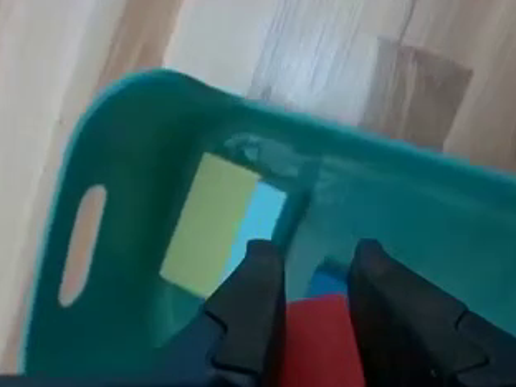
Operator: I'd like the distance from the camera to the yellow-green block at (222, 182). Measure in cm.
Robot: Around 23.3 cm.
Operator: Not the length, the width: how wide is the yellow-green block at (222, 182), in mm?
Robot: Maybe 26 mm.
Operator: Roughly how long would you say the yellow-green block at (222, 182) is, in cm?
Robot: That's around 5.9 cm.
